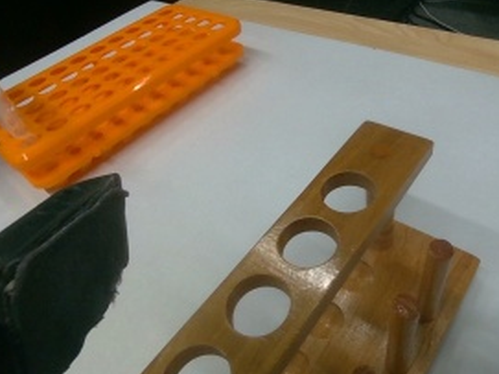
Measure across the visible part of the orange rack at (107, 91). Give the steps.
Physical span ≈ 23.8 cm
Opposite edges: (5, 160), (216, 15)
Apparent span = √((216 - 5)² + (160 - 15)²) = 256 px
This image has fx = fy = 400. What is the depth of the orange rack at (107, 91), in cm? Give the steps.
Depth = focal length × physical span / apparent span = 400 × 23.8 / 256 = 37.2 cm
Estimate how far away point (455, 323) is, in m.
0.204
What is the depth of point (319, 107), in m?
0.355
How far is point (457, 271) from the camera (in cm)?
20.9
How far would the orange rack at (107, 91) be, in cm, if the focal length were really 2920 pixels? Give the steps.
Depth = focal length × physical span / apparent span = 2920 × 23.8 / 256 = 271.5 cm
